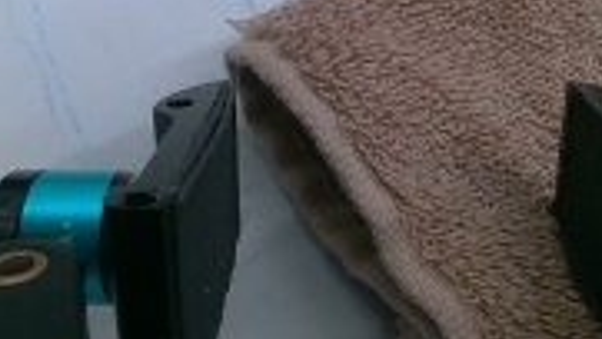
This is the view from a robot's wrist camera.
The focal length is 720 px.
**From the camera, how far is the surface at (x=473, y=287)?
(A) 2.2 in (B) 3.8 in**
(B) 3.8 in

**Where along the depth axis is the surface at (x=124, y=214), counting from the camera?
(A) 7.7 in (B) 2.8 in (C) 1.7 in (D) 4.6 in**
(B) 2.8 in

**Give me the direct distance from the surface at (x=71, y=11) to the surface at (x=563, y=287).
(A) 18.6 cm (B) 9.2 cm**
(B) 9.2 cm

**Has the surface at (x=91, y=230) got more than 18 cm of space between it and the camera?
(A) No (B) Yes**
(A) No

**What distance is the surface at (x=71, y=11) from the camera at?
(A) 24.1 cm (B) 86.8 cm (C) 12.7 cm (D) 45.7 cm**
(C) 12.7 cm

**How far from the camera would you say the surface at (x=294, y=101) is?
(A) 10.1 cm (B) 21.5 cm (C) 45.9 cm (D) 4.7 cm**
(A) 10.1 cm

